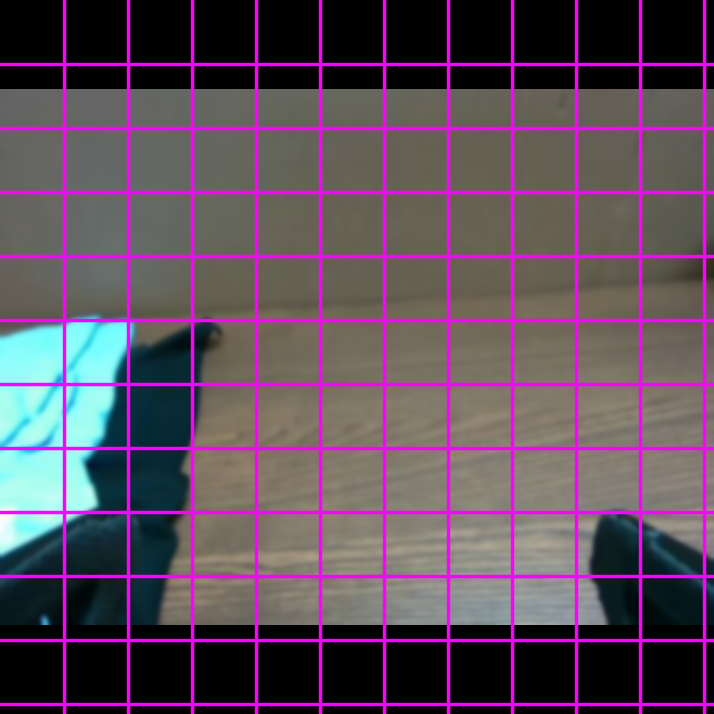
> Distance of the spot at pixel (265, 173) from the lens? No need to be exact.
About 53 centimeters.
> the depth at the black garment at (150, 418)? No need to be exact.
About 40 centimeters.
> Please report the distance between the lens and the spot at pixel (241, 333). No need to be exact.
About 56 centimeters.
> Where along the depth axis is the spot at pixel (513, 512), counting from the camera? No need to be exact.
About 31 centimeters.
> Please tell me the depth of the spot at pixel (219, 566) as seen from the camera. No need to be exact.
About 29 centimeters.
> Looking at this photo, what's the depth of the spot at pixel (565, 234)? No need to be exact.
About 59 centimeters.
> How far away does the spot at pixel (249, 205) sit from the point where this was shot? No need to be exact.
About 55 centimeters.
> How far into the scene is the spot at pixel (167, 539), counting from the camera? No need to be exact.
About 30 centimeters.
